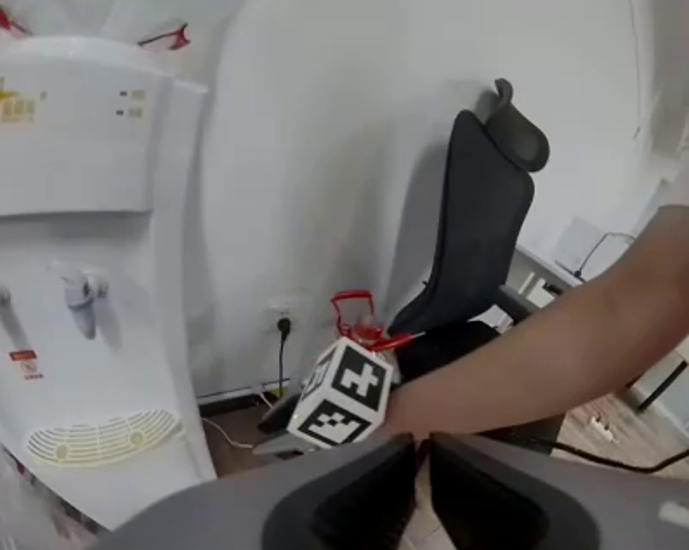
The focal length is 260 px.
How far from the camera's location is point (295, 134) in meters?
0.494

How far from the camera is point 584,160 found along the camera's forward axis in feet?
3.047

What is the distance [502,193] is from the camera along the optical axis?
26.35 inches

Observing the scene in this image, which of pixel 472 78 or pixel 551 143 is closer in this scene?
pixel 472 78

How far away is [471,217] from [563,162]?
2.463 ft

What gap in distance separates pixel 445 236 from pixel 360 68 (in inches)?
15.92

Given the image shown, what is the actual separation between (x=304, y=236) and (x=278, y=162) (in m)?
0.178

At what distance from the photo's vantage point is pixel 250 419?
792 mm

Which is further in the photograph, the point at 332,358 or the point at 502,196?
the point at 502,196

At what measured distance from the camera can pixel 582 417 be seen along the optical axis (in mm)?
1101

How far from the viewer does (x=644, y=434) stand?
0.984 metres

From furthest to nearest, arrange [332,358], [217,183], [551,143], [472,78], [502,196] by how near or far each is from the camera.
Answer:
[551,143] > [502,196] > [472,78] > [217,183] > [332,358]

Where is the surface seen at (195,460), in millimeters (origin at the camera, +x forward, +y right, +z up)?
(390, -284, -311)

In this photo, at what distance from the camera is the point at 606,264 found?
0.790 m

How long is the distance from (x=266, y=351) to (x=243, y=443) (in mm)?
304

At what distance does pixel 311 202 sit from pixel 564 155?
1.098 metres

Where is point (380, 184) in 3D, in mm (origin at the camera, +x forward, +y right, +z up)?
(639, 83, 224)

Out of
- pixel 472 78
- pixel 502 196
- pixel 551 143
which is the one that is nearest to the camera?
pixel 472 78

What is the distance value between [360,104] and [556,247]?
1126 mm

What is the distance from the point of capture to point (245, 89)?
1.350 ft

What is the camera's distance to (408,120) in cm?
56.8

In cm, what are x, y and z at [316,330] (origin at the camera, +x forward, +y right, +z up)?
(79.3, -8.6, -16.5)

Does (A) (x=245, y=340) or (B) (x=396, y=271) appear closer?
(A) (x=245, y=340)
